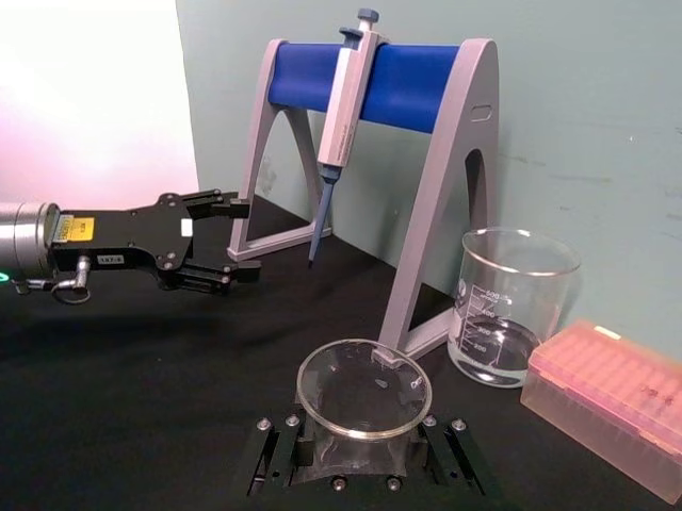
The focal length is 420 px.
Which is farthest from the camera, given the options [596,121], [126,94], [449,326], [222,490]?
[126,94]

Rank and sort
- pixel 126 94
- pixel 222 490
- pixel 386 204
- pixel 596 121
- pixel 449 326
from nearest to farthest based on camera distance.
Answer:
1. pixel 222 490
2. pixel 596 121
3. pixel 449 326
4. pixel 386 204
5. pixel 126 94

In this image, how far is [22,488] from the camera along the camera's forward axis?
0.265 meters

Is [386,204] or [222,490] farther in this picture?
[386,204]

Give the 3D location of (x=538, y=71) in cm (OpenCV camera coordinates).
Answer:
(17.4, -16.0, 36.1)

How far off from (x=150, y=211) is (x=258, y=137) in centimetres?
21.4

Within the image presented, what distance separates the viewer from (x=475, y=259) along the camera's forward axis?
1.087 feet

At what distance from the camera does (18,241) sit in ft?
0.933

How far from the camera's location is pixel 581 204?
14.23 inches

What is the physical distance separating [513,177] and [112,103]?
0.851m

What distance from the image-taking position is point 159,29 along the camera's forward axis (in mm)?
889

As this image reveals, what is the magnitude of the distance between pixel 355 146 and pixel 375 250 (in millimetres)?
146

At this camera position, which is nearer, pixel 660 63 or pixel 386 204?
pixel 660 63

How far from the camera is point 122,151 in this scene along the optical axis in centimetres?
94.0

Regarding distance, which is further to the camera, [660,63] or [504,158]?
[504,158]

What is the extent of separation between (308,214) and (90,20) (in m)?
0.595

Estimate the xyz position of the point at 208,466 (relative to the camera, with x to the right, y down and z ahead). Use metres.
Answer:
(-0.088, 0.144, 0.283)

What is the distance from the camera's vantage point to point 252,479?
4.76 inches

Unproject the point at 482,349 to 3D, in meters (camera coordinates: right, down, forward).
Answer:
(0.122, 0.080, 0.355)

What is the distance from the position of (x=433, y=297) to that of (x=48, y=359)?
0.395 m

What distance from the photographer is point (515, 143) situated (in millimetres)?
394

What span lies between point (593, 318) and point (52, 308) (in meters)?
0.543

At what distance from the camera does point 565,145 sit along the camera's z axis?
359 mm
